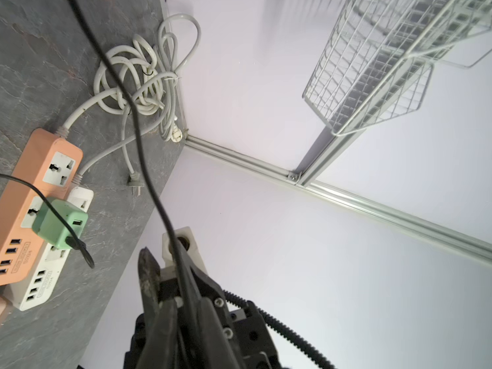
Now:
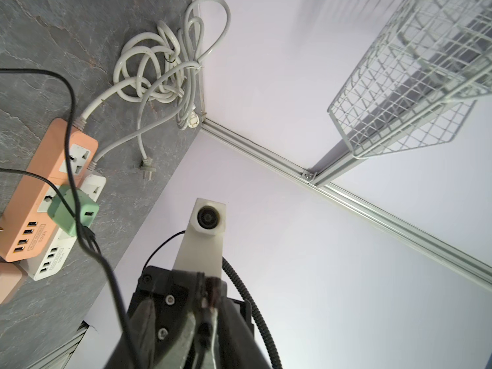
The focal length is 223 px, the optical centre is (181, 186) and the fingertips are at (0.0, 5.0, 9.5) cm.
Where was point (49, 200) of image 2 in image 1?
[33, 214]
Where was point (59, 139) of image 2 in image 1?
[41, 148]
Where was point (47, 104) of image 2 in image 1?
[27, 113]
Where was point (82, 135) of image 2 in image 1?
[65, 143]
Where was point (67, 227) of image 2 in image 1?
[55, 238]
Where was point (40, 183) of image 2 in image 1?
[24, 192]
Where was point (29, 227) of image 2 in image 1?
[12, 245]
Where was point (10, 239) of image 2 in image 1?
out of view
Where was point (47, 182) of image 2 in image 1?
[32, 187]
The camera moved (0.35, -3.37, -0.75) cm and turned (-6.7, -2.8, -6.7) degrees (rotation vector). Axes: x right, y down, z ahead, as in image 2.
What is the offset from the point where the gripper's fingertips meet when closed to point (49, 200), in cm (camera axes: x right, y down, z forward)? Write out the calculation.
Match in image 1: (33, 214)
Lens distortion: small
Without the rotation = (33, 214) rotated by (6.7, 2.8, 6.7) degrees = (48, 171)
Shift in y = 171 - 200 = -29 px
Pixels from centre = 171 - 186 = -15 px
Depth = (focal length * move down - pixels from centre * move ahead) / shift = (223 * (-3.37) - (-15) * (-0.75)) / (-29) = (-751.51 - 11.25) / (-29) = -762.76 / (-29) = 26.3 cm
Right of the camera = (x - centre x) * depth / focal length = (49 - 181) * 26.3 / 223 = -15.6 cm
Down from the camera = (y - centre y) * depth / focal length = (200 - 186) * 26.3 / 223 = 1.7 cm
Offset = (right, down, depth) - fingertips = (-15.6, 1.7, 26.3) - (0.0, 5.0, 9.5) = (-15.6, -3.3, 16.8) cm
If I closed now, would that point be between the fingertips? no
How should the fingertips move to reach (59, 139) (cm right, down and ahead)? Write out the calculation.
Match in image 1: (41, 148)
Lens distortion: small
Without the rotation = (41, 148) rotated by (6.7, 2.8, 6.7) degrees = (59, 106)
Shift in y = 106 - 139 = -33 px
Pixels from centre = 106 - 186 = -80 px
Depth = (focal length * move down - pixels from centre * move ahead) / shift = (223 * (-3.37) - (-80) * (-0.75)) / (-33) = (-751.51 - 60) / (-33) = -811.51 / (-33) = 24.6 cm
Right of the camera ~ -13.6 cm
Down from the camera ~ -4.8 cm
Offset = (right, down, depth) - fingertips = (-13.6, -4.8, 24.6) - (0.0, 5.0, 9.5) = (-13.6, -9.8, 15.1) cm
If I closed now, would that point be between the fingertips? no
